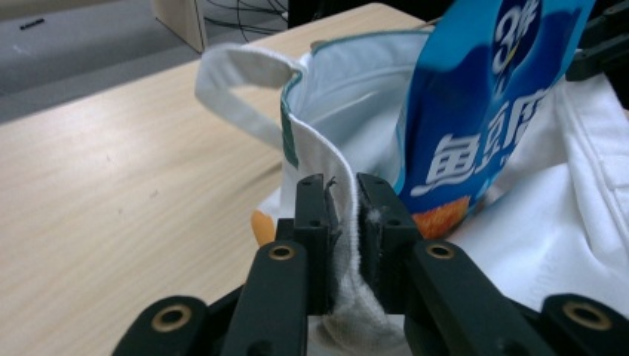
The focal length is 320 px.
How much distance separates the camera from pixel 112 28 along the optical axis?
6.171ft

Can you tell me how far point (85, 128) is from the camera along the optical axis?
0.377 m

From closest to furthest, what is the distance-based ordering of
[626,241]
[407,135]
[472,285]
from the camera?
[472,285]
[407,135]
[626,241]

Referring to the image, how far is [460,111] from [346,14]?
62.1cm

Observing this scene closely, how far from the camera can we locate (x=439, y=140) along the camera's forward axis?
16.0cm

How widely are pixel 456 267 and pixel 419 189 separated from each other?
11.8cm

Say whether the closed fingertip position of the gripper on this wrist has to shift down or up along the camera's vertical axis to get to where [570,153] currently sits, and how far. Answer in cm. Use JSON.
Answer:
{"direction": "up", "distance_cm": 2.6}

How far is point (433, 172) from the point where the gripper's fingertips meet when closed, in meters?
0.084

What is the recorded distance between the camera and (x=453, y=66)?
13.4cm

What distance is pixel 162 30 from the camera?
192.9cm

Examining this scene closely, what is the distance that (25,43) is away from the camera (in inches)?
65.74

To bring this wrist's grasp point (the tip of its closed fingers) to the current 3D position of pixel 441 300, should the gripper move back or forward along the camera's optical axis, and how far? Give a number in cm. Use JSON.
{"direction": "back", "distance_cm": 5.5}

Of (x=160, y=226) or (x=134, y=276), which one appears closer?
(x=134, y=276)

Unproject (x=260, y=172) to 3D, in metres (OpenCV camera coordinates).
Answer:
(-0.058, -0.005, 0.357)

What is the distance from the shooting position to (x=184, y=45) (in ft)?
6.019

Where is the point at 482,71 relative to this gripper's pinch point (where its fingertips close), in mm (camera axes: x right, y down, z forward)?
(65, -54, 30)

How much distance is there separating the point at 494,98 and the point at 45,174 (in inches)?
15.97

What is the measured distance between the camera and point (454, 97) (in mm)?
144

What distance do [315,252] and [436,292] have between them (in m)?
0.030

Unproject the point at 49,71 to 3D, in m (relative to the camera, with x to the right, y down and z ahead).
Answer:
(-1.259, -0.504, 1.521)

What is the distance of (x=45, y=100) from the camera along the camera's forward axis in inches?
54.16

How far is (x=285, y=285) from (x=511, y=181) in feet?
1.017

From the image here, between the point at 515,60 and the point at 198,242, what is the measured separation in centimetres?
27.4

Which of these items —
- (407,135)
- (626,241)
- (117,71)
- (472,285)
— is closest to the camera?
(472,285)

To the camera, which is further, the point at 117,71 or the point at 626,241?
the point at 117,71

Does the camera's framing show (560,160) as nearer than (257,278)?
No

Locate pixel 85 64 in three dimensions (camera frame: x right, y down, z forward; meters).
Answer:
(-1.144, -0.567, 1.599)
